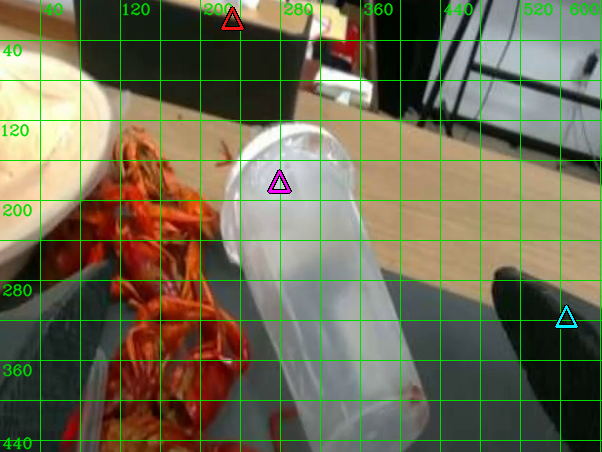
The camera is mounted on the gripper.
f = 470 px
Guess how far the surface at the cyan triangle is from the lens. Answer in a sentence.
From where the picture was taken, the surface at the cyan triangle is about 97mm away.
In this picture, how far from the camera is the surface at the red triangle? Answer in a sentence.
Measured from the camera, the surface at the red triangle is 436mm away.
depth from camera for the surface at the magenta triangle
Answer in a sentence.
The depth at the surface at the magenta triangle is 265mm.
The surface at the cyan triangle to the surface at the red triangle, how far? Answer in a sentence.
The distance from the surface at the cyan triangle to the surface at the red triangle is 392mm.
